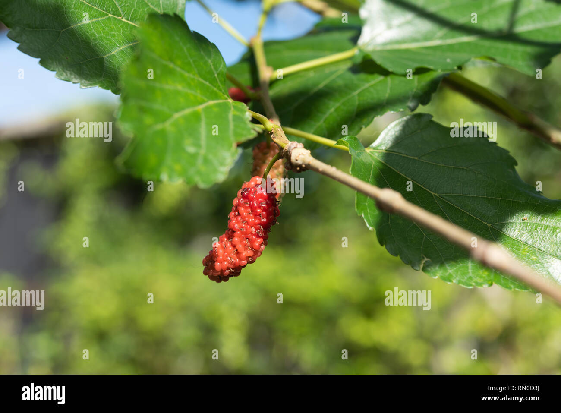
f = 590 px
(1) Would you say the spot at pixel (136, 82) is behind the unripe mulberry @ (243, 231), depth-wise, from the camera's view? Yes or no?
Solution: No.
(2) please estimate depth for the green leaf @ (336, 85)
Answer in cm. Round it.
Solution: It's roughly 19 centimetres from the lens.
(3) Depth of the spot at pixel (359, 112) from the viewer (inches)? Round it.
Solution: 7 inches, roughly.
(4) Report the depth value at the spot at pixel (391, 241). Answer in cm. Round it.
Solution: Roughly 15 centimetres from the viewpoint.
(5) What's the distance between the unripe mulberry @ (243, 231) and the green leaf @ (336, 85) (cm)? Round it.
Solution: Best guess: 7 centimetres.
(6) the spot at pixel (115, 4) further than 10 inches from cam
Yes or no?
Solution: No.
